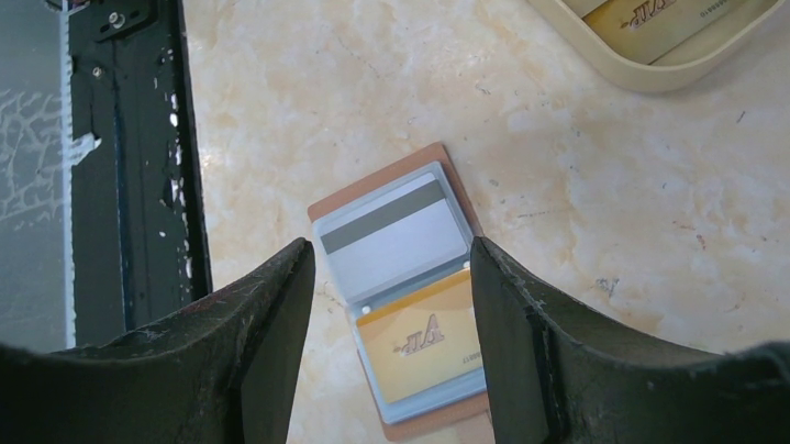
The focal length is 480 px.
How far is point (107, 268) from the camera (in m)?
0.382
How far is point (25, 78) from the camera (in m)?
0.459
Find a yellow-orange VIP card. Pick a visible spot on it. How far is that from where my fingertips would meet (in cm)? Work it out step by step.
Where the fingertips would meet: pixel (392, 249), depth ≈ 14.9 cm
Yellow-orange VIP card: pixel (419, 334), depth ≈ 28.4 cm
Forward = object depth - fingertip depth = 28.4 - 14.9 = 13.5 cm
Right of the fingertips ≈ 1.3 cm
Down from the fingertips ≈ 7.0 cm
Straight-line distance = √(forward² + right² + down²) = √(13.5² + 1.3² + 7.0²) = 15.3 cm
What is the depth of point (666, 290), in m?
0.256
